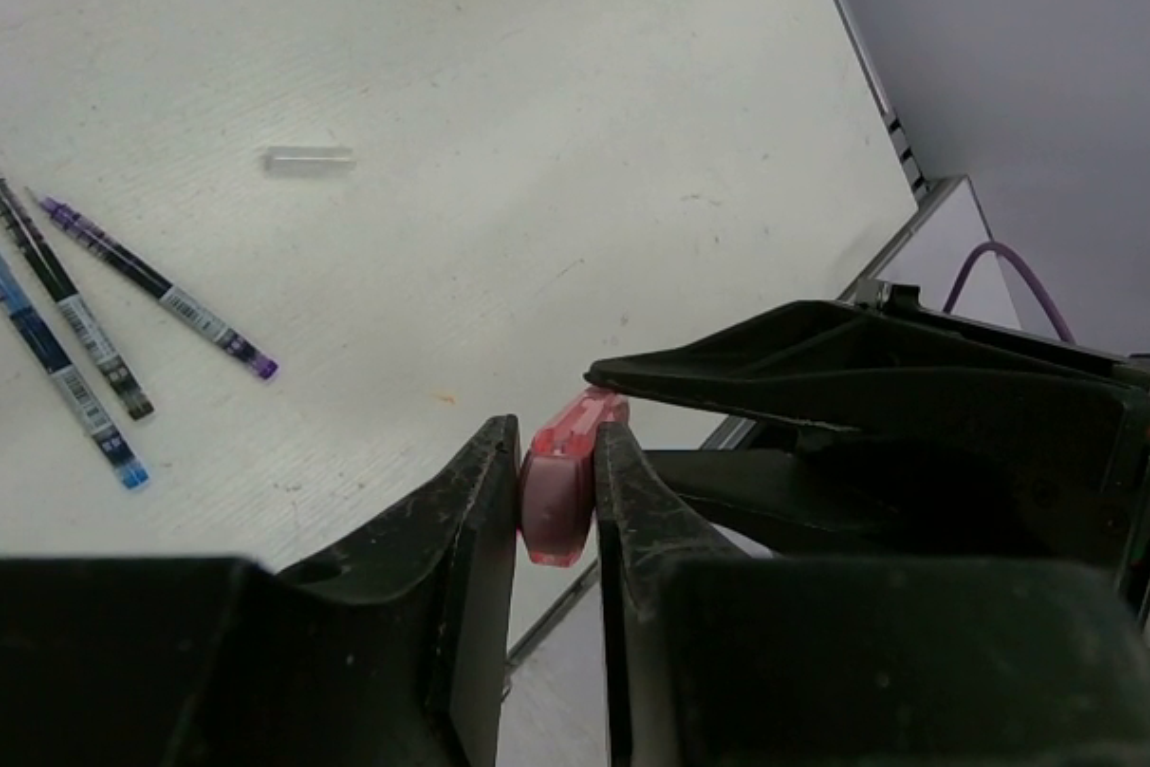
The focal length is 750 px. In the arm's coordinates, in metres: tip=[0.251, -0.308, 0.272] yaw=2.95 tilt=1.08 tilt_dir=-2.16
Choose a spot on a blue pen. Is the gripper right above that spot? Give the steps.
Blue pen: pixel (50, 354)
Spot straight below the gripper: (267, 415)
Offset right in the picture ≈ -0.086 m
Offset up in the picture ≈ 0.025 m
Picture right, in the arm's axes = (cos(yaw), sin(yaw)) = (cos(2.95), sin(2.95)) = (-0.982, 0.190)
Picture up, in the arm's axes = (-sin(yaw), cos(yaw)) = (-0.190, -0.982)
Move = offset right * picture right + offset up * picture up = -0.086 * (-0.982, 0.190) + 0.025 * (-0.190, -0.982) = (0.080, -0.041) m
Target = tip + move = (0.251, -0.308) + (0.080, -0.041) = (0.331, -0.349) m
Distance to move = sqrt(0.080^2 + (-0.041)^2) = 0.090 m
Lined up (within 0.02 m)? 0.090 >= 0.02, so no
